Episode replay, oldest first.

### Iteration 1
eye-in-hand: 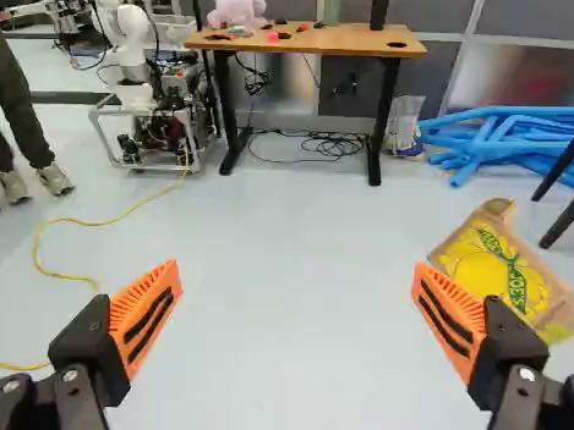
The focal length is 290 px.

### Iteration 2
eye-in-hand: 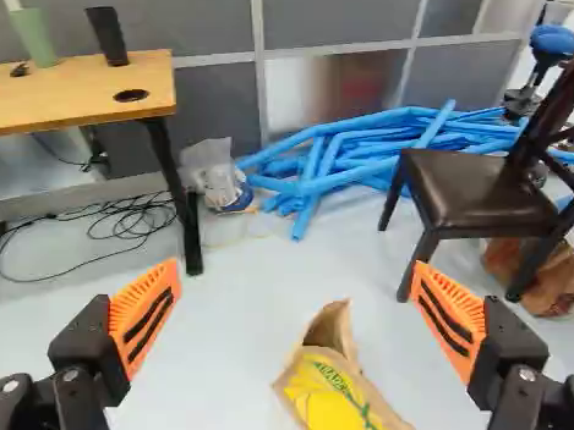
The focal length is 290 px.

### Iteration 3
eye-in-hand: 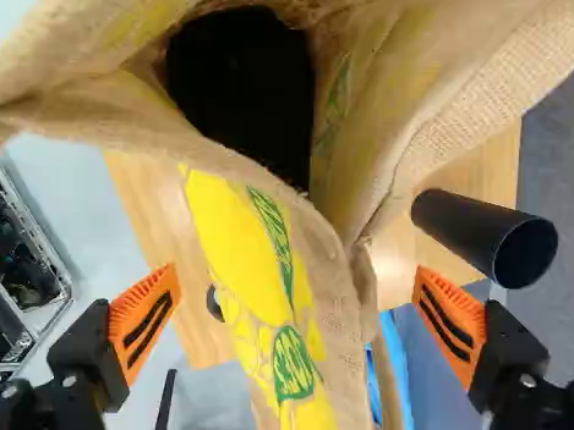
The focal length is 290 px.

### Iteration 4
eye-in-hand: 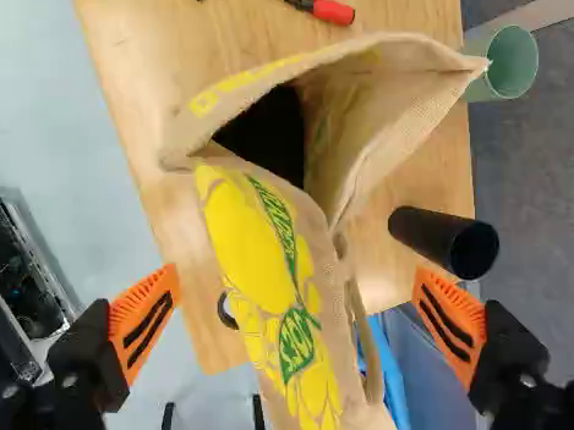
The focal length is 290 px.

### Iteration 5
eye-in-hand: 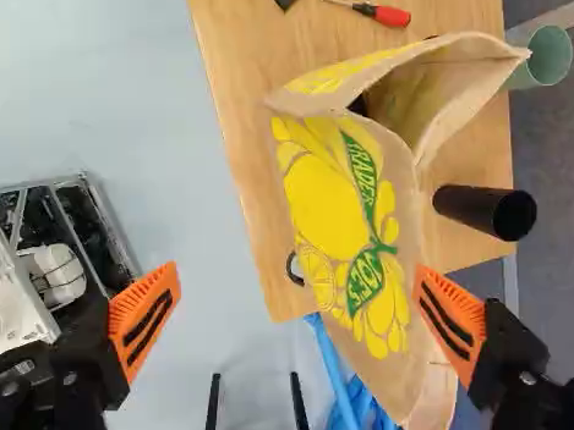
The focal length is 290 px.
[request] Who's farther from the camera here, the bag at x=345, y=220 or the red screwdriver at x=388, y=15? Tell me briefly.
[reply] The red screwdriver is more distant.
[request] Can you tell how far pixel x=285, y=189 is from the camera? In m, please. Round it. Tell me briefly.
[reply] That's 0.54 m.
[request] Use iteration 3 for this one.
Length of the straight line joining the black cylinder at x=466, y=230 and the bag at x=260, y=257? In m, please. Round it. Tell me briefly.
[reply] Straight line: 0.26 m.
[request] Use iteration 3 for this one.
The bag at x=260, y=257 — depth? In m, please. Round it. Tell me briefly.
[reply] Approximately 0.25 m.
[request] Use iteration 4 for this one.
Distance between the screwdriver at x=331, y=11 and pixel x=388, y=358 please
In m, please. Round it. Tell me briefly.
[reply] That's roughly 1.24 m.
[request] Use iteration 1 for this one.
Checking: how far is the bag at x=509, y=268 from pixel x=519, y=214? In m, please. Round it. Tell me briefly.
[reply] It comes to 0.70 m.
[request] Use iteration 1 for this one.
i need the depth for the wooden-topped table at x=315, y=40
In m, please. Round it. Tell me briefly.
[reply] It's about 1.29 m away.
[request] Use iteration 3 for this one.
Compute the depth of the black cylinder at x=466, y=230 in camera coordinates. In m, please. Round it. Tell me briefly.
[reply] About 0.35 m.
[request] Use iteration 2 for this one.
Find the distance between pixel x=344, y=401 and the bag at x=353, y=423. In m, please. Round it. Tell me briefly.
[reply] Around 0.05 m.
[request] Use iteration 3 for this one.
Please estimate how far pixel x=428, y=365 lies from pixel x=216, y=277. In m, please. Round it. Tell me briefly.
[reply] They're about 1.04 m apart.
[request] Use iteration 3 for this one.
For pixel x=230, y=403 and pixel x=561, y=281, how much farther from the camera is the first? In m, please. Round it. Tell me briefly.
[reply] by 0.96 m
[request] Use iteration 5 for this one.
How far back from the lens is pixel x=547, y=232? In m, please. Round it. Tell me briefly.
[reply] Roughly 0.64 m from the viewpoint.
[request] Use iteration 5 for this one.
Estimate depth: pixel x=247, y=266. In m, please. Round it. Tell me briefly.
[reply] Its depth is about 1.34 m.
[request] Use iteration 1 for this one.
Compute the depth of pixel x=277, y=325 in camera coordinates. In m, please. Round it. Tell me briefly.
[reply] The camera is 1.05 m from pixel x=277, y=325.
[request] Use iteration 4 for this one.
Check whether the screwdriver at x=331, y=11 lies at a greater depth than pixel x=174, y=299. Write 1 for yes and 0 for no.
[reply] 1
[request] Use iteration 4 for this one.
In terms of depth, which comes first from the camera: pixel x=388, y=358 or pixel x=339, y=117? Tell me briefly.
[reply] Pixel x=339, y=117 is in front.
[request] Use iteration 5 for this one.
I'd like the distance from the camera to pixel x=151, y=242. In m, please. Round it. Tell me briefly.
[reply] Looks like 1.25 m.
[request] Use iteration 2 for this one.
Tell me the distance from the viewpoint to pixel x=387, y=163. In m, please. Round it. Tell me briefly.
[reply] Around 1.38 m.
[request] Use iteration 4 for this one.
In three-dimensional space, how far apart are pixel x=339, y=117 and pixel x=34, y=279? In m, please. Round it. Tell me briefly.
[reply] 1.17 m or so.
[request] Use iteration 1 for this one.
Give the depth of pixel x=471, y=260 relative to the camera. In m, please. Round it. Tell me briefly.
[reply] That's 1.07 m.
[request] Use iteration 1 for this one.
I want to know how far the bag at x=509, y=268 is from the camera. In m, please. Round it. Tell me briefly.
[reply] It's roughly 0.95 m from the lens.
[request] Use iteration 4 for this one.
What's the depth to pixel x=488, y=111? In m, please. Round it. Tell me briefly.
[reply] It's about 0.55 m away.
